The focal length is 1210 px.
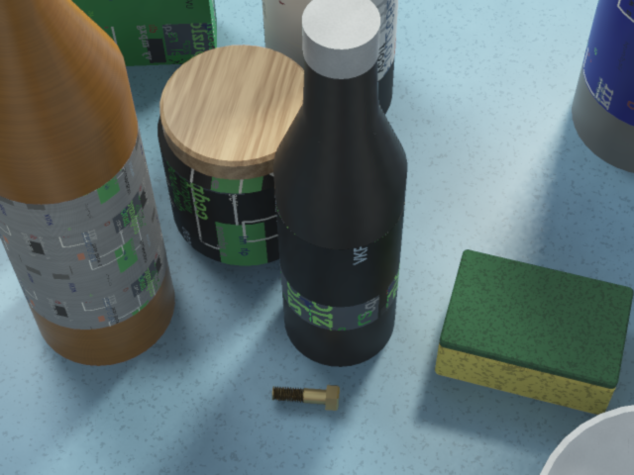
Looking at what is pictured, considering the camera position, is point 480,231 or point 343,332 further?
point 480,231

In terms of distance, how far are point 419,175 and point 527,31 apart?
134 millimetres

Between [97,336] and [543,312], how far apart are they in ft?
0.742

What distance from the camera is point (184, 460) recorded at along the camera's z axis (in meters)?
0.612

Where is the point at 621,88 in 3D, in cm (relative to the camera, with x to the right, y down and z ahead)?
(16.6, -8.1, 65.9)

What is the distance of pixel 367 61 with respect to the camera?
1.529 ft

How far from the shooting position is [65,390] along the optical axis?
0.634 m

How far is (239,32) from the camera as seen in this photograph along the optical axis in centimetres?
77.1

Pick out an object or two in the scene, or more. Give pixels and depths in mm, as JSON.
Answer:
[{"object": "sponge", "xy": [535, 332], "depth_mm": 607}, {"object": "jar", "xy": [228, 148], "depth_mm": 601}]

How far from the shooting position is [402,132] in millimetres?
725

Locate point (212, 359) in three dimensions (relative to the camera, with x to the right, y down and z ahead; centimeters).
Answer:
(-5.5, 6.5, 64.3)

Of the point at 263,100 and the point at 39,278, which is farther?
the point at 263,100

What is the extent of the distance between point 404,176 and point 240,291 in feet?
0.539

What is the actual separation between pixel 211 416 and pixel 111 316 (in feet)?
0.246

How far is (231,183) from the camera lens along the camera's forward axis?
0.609 meters

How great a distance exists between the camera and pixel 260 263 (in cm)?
66.8

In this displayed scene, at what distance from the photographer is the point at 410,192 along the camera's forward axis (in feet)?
2.299

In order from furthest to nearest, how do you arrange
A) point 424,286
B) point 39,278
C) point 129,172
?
point 424,286
point 39,278
point 129,172
